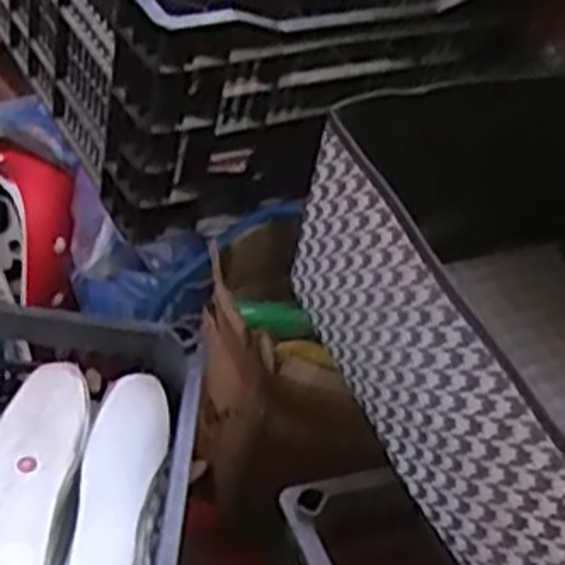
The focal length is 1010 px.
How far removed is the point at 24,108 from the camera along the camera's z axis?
115.5 centimetres

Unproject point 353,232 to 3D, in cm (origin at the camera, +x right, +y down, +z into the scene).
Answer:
(5.1, -3.6, 74.5)

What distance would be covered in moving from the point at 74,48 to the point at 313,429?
0.413 meters

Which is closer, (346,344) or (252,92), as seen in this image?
(346,344)

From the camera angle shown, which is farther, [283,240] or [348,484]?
[283,240]

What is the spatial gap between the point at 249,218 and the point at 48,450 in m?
0.305

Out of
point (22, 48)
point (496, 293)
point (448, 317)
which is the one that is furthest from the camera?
point (22, 48)

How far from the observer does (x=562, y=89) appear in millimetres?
863

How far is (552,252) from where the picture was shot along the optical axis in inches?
37.66

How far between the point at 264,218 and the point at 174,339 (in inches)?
7.75

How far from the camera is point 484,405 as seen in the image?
2.027 ft

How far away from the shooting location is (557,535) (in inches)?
22.57

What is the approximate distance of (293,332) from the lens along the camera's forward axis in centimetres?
99.7

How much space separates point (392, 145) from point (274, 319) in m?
0.231

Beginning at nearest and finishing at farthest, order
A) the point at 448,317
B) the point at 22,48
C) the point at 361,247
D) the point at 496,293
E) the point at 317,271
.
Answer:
the point at 448,317 < the point at 361,247 < the point at 317,271 < the point at 496,293 < the point at 22,48

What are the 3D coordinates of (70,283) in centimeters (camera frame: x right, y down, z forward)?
(-23.1, 0.1, 108.8)

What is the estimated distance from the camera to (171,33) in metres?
0.761

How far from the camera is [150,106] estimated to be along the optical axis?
2.719 ft

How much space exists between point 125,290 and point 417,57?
38.3 centimetres

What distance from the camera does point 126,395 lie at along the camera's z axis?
0.848 m

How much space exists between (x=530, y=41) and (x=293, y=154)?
0.877 feet

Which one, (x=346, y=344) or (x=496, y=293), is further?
(x=496, y=293)

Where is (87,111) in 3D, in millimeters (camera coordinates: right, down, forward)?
(-190, -166, 980)
